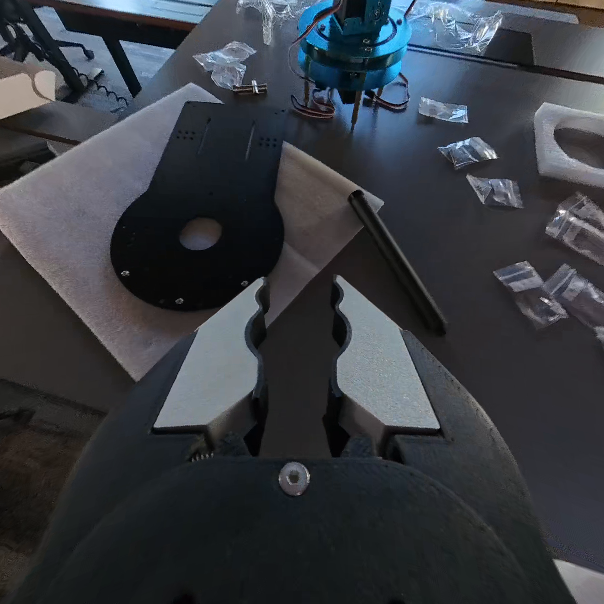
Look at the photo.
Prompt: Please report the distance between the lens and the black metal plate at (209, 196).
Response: Its depth is about 26.2 cm.

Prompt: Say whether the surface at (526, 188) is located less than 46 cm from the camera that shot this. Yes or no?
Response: yes

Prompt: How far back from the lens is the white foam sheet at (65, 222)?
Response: That's 25.0 cm.

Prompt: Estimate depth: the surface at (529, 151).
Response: About 31.2 cm.

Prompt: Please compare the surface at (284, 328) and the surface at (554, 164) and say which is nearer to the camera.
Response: Pretty sure it's the surface at (284, 328).

